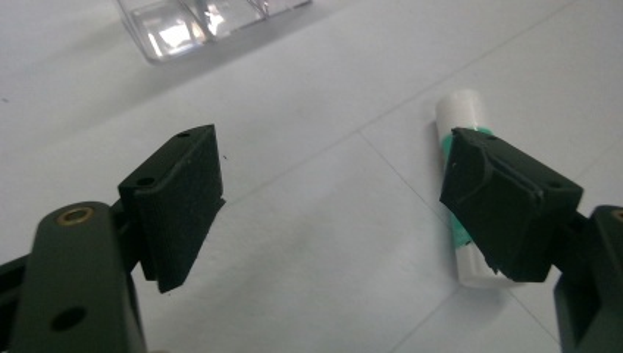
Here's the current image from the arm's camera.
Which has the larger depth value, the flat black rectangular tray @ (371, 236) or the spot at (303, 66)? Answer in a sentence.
The camera can't see the flat black rectangular tray from here.
What distance separates the stick @ (462, 116) from the camera? Answer in a sentence.
The z-distance from the camera to the stick @ (462, 116) is 159 millimetres.
I'd like the distance from the camera to the spot at (573, 33). Answer in a sentence.
Measured from the camera, the spot at (573, 33) is 230 millimetres away.
What is the depth value of the spot at (482, 96)? Answer in a sentence.
The image puts the spot at (482, 96) at a depth of 198 millimetres.
